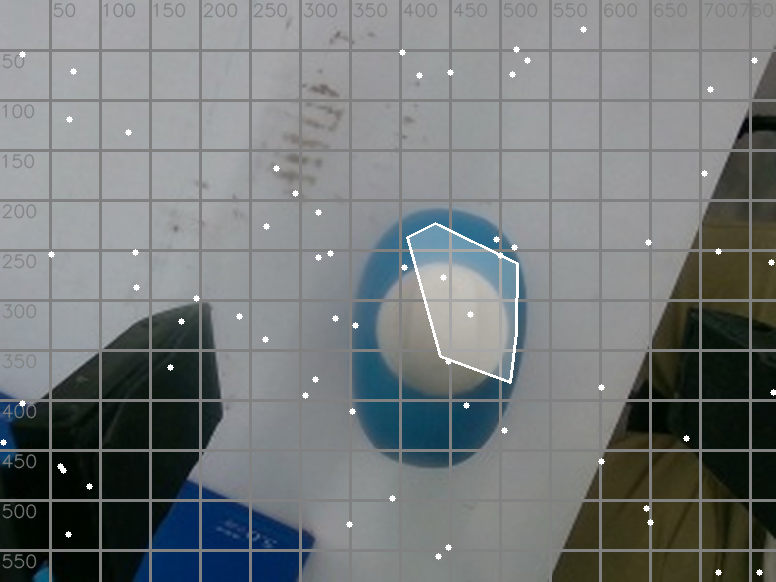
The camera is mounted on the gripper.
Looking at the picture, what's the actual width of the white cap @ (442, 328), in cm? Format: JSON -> {"answer_cm": 3.2}
